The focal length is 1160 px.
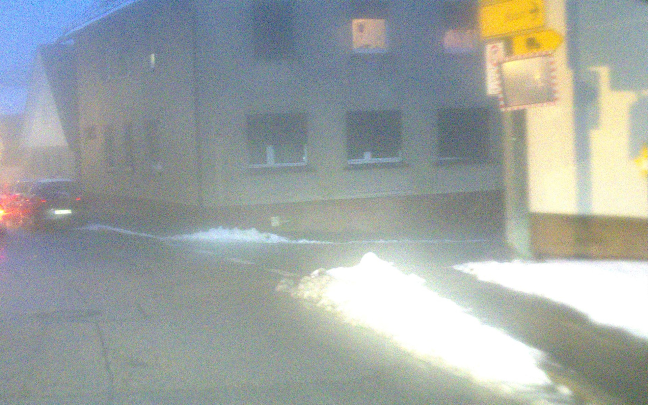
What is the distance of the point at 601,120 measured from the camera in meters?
16.2

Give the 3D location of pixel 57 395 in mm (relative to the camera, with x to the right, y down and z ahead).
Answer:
(-1912, 1419, 8371)

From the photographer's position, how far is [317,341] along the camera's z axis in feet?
36.1

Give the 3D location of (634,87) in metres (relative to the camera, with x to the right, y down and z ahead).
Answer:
(4.22, -1.49, 15.60)

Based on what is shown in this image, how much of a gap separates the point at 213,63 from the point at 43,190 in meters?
8.25

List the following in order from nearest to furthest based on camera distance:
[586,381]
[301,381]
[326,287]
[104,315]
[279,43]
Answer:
[586,381] → [301,381] → [104,315] → [326,287] → [279,43]

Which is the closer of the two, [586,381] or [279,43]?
[586,381]

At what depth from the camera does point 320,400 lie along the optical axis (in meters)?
8.01

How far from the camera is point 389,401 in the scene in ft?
26.7

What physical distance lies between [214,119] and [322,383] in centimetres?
2140

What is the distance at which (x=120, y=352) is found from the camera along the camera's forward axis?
10.5 metres

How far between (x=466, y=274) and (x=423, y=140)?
16579 millimetres

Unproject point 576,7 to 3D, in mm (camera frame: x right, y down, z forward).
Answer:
(3346, -2495, 15197)

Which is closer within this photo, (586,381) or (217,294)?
(586,381)

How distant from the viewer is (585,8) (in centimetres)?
1627

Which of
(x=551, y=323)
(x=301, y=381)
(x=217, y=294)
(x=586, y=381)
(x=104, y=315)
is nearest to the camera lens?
(x=586, y=381)

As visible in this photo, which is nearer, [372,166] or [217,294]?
[217,294]

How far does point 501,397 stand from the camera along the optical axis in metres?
8.18

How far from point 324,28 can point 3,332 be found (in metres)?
20.1

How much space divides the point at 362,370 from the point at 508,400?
151cm

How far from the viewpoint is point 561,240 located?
56.2 feet

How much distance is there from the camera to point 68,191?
3521 centimetres

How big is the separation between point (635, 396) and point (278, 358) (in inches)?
134
